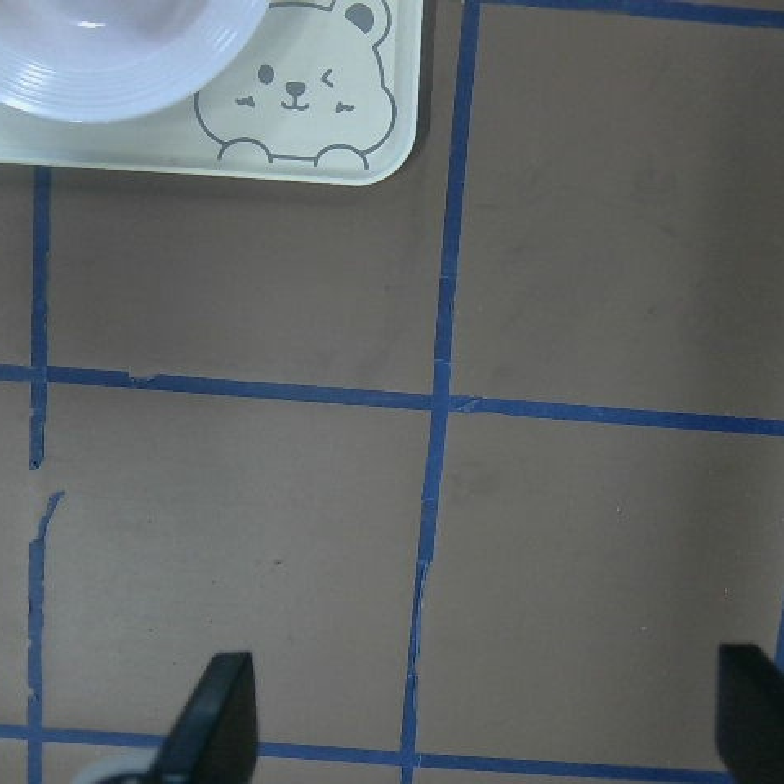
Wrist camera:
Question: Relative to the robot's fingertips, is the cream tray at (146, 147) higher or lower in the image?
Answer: higher

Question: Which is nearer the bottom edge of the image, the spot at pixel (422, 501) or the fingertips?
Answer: the fingertips

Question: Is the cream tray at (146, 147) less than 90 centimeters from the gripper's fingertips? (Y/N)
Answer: Y

